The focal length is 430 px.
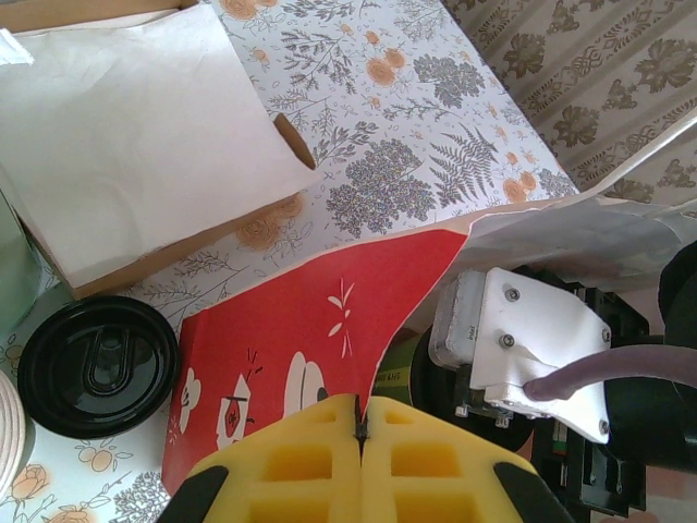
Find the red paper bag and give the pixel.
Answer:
(316, 327)

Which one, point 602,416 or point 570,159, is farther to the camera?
point 570,159

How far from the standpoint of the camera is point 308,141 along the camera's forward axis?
449mm

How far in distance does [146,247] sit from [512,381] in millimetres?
244

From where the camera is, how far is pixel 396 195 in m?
0.479

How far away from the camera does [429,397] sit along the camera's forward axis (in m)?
0.245

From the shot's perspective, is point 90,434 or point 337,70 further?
point 337,70

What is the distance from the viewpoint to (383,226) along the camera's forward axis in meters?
0.456

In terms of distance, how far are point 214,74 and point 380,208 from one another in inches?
8.16

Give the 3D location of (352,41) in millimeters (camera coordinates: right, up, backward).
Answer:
(0, 278, -533)

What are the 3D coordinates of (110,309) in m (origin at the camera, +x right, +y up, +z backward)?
(-0.165, -0.033, -0.288)

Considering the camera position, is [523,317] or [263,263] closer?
[523,317]

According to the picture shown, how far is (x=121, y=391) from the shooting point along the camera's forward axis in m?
0.285

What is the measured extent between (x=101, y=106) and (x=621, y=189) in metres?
0.711

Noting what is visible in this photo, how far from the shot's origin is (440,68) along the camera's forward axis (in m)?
0.596

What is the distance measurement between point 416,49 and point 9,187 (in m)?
0.506

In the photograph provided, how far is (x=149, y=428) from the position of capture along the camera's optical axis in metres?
0.299

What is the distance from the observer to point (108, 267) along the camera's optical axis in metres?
0.275
